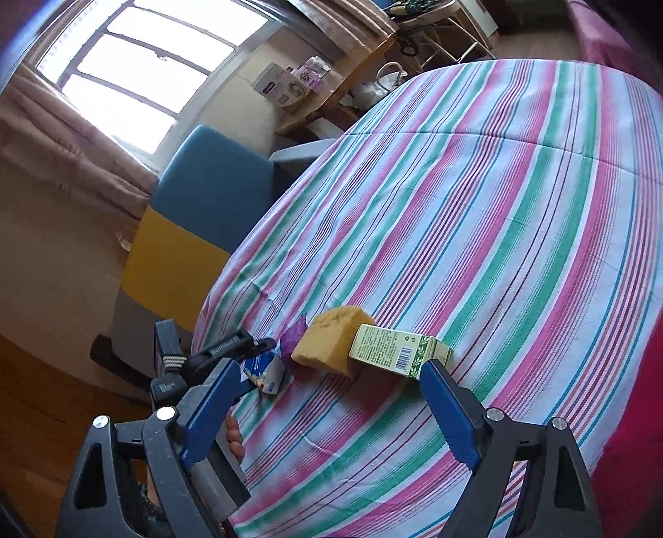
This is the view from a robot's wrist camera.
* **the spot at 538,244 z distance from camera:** 0.139 m
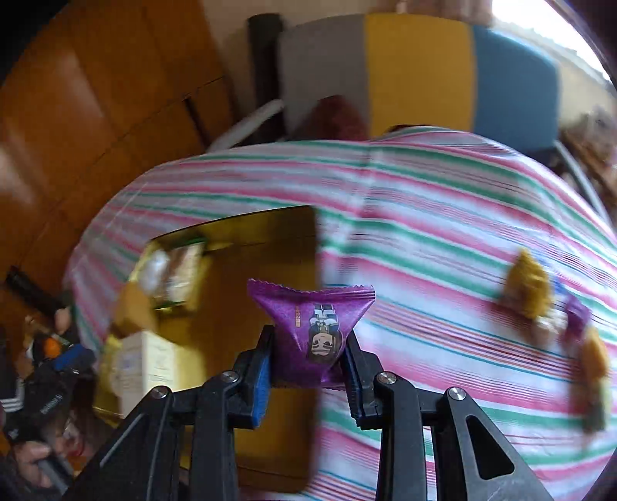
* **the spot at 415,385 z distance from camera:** 0.182 m
